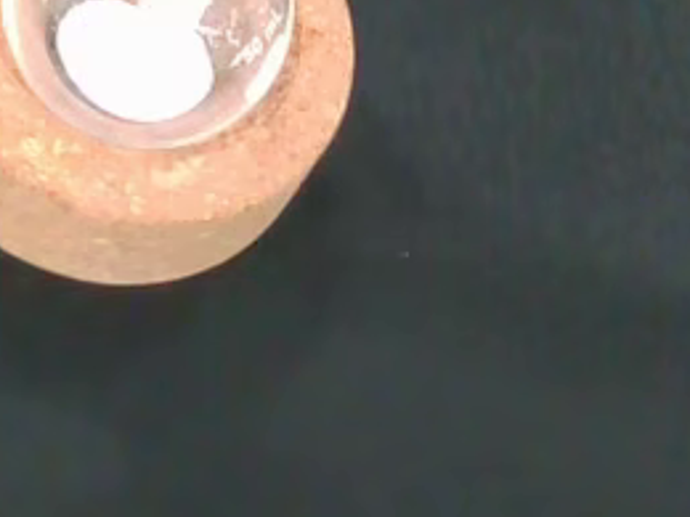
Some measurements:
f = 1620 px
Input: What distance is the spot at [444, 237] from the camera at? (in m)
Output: 0.323 m from the camera.
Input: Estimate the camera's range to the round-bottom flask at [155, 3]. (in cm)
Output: Roughly 26.5 cm from the viewpoint.
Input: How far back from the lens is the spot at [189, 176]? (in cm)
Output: Its depth is about 27.6 cm.
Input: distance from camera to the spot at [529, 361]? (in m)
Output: 0.319 m or so.
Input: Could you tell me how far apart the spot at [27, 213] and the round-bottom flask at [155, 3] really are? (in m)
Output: Estimated: 0.042 m.
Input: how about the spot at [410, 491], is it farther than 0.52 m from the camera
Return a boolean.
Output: False
